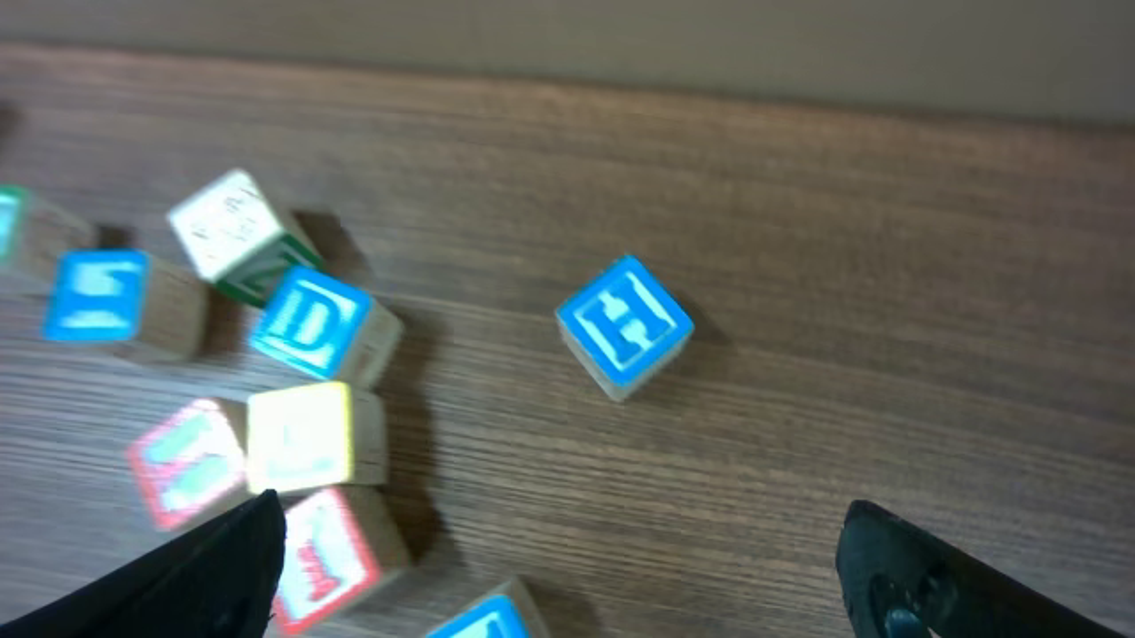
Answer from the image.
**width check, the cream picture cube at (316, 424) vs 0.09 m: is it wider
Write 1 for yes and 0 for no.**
0

